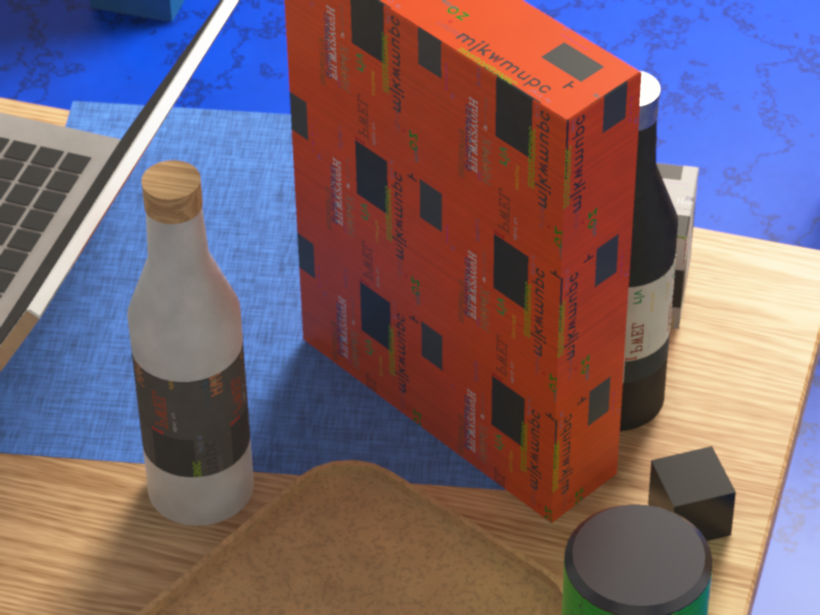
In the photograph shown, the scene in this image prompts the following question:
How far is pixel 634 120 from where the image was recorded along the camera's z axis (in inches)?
52.92

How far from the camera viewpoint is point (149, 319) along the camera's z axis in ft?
4.621

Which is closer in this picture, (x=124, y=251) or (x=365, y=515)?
(x=365, y=515)

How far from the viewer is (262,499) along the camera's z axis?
1.521 metres

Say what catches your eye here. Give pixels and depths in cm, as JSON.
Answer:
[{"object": "bottle", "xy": [188, 360], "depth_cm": 141.5}, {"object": "box", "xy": [470, 226], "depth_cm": 141.1}]

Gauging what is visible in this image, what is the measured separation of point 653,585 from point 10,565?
0.376m

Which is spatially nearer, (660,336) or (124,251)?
(660,336)

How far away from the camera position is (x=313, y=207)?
1.521 metres

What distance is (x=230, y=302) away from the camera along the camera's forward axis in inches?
55.91

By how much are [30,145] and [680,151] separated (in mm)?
1299

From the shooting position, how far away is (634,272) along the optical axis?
146.8 centimetres

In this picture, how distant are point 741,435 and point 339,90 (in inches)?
12.50

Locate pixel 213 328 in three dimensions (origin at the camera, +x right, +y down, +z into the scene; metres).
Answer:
(-0.103, 0.011, 1.411)

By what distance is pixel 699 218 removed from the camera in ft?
9.279

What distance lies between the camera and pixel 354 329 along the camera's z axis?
5.112 feet

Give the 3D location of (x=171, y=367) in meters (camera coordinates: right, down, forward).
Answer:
(-0.126, 0.032, 1.420)

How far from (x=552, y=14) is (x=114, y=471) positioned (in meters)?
1.633

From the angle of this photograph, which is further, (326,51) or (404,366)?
(404,366)
